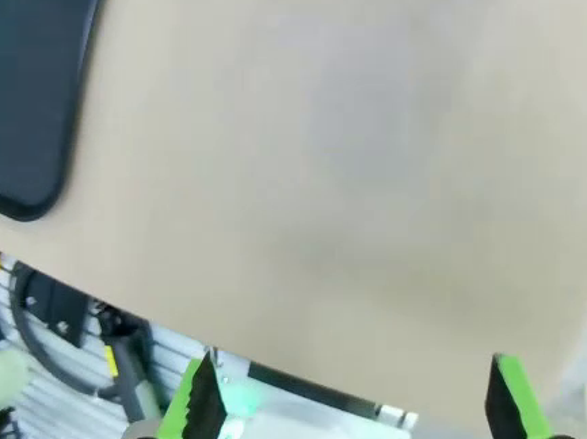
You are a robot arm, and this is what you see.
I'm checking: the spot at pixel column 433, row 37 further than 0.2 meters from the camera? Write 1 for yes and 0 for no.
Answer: 1
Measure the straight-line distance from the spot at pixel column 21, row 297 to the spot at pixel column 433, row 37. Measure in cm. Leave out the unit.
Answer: 61.1
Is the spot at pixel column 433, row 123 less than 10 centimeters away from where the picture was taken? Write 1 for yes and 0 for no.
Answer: 0
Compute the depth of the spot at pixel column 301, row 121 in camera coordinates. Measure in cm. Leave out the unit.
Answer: 33.4
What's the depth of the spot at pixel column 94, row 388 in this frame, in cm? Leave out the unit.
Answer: 63.0
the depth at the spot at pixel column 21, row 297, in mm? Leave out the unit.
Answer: 613
